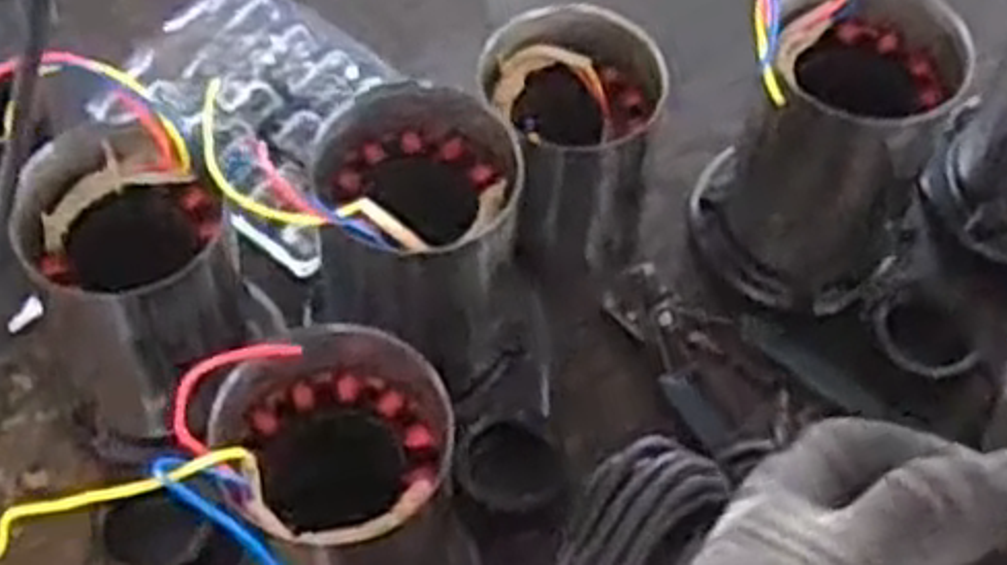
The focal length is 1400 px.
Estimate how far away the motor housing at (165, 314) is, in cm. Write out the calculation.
Edge pixels: (57, 135), (165, 436)
Real span: about 15.1 cm
Span in the image = sqrt((165 - 57)^2 + (436 - 135)^2) = 320 px
Distance = focal length * real span / span in the image = 1400 * 15.1 / 320 = 66.1 cm
